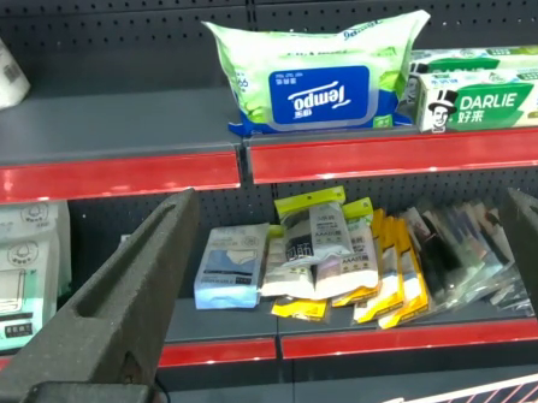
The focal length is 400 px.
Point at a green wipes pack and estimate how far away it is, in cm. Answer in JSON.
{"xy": [313, 82], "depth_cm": 36.5}
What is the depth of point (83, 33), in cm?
60.9
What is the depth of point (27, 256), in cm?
74.4
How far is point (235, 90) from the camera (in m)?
0.391
